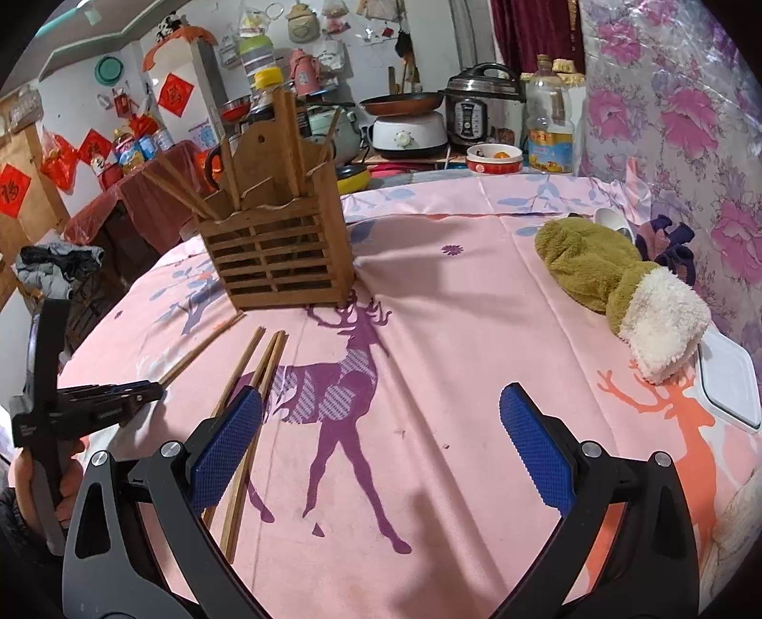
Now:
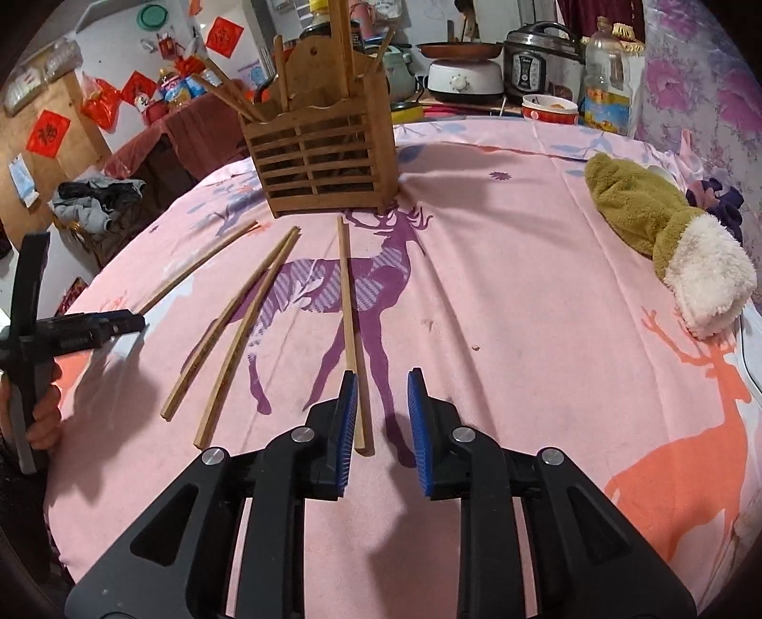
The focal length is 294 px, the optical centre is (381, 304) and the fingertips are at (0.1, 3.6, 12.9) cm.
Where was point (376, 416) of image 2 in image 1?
[366, 517]
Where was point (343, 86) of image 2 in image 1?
[294, 186]
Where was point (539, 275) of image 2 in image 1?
[498, 362]
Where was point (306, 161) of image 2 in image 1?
[264, 260]
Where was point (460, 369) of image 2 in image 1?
[434, 470]
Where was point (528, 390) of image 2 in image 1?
[496, 475]
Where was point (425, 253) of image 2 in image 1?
[388, 353]
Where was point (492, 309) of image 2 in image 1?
[456, 406]
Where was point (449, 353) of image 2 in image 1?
[422, 458]
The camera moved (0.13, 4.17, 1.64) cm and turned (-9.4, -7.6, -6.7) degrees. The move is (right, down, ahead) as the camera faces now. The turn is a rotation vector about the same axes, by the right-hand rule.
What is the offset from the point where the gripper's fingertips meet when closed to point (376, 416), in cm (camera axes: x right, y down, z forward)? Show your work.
In image 1: (366, 517)
Lens distortion: too large to triangulate
Estimated depth ~ 13.8 cm
Right of the camera ~ -0.3 cm
Down from the camera ~ 5.6 cm
From the fingertips = (right, down, depth) - fingertips = (-0.3, 5.6, 13.8) - (0.1, 3.6, 12.9) = (-0.4, 2.0, 0.9) cm
Between the fingers? no
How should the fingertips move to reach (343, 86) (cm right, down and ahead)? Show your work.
In image 1: (294, 186)
Lens distortion: too large to triangulate
Estimated depth ~ 19.3 cm
Right of the camera ~ -3.2 cm
Down from the camera ~ -18.1 cm
From the fingertips = (right, down, depth) - fingertips = (-3.2, -18.1, 19.3) - (0.1, 3.6, 12.9) = (-3.3, -21.7, 6.4) cm
Between the fingers? no
